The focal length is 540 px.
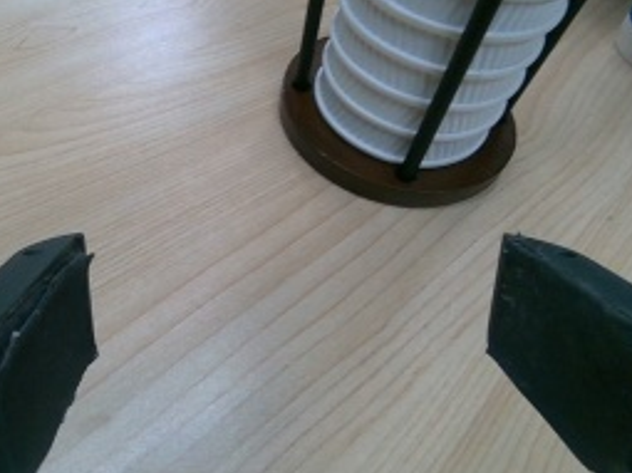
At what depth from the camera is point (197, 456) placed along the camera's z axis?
15.6cm

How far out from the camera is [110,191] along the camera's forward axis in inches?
8.02

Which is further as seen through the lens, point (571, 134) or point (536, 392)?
point (571, 134)

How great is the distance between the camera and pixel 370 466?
167 millimetres

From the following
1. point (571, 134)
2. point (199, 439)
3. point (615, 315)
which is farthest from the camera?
point (571, 134)

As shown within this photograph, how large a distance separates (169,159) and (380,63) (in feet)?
0.301

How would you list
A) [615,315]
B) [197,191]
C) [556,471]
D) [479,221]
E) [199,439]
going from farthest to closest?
[479,221], [197,191], [556,471], [199,439], [615,315]

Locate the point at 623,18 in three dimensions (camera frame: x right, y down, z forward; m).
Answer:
(0.188, -0.136, 0.364)

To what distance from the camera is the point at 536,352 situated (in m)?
0.091

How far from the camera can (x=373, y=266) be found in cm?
21.1

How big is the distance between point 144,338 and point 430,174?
5.18 inches

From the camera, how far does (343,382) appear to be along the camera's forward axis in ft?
0.592

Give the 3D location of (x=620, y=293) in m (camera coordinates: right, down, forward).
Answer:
(0.042, 0.008, 0.081)

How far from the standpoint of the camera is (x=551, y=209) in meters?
0.249

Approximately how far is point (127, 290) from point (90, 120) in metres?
0.088

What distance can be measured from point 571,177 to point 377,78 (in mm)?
115

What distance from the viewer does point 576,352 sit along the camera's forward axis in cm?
8.3

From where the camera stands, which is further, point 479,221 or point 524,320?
point 479,221

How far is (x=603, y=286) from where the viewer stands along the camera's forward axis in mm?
83

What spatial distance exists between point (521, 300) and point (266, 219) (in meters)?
0.131

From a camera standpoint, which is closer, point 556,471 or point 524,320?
point 524,320

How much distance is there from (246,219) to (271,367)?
6.1 centimetres

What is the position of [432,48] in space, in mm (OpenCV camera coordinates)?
(38, -63, 186)
